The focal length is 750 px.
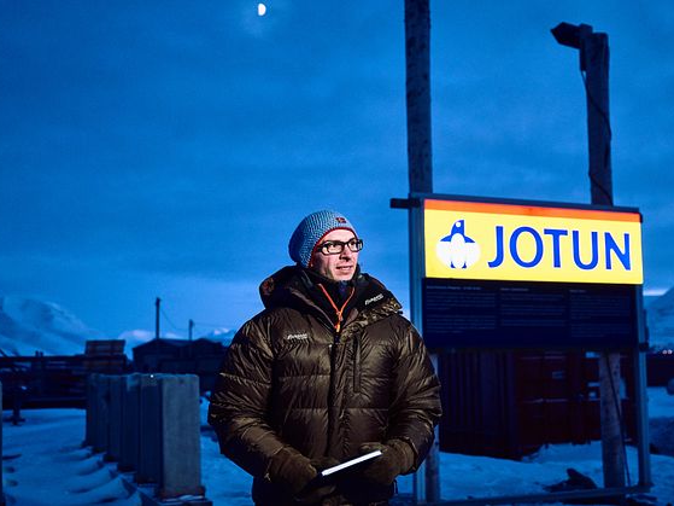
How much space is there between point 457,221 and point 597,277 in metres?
1.77

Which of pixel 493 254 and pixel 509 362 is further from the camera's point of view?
pixel 509 362

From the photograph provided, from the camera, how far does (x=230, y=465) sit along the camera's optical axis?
1087cm

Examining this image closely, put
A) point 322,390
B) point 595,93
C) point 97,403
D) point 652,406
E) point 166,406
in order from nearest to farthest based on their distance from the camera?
point 322,390
point 166,406
point 595,93
point 97,403
point 652,406

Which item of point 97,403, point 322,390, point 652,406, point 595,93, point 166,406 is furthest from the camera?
point 652,406

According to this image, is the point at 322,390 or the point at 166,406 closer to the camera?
the point at 322,390

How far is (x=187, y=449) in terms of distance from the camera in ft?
22.3

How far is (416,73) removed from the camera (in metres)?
7.61

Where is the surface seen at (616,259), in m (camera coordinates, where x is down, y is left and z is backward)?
(0.06, -2.98, -7.86)

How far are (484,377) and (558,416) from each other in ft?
5.17

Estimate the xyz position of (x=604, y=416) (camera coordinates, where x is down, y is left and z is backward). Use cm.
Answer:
(186, -306, -843)

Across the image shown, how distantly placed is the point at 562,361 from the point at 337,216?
1166 centimetres

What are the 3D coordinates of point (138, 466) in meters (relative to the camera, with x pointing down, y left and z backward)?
(2.41, 2.24, -8.59)

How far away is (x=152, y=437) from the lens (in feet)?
25.3

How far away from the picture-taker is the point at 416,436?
286 centimetres

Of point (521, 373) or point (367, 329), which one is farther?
point (521, 373)

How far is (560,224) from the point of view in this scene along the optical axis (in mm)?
7581

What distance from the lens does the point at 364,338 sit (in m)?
2.93

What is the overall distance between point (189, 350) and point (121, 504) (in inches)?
953

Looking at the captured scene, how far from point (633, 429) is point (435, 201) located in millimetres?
9403

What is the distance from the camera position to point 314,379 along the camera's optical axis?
9.36 feet

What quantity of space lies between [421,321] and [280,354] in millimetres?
4083

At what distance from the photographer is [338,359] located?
9.39 feet
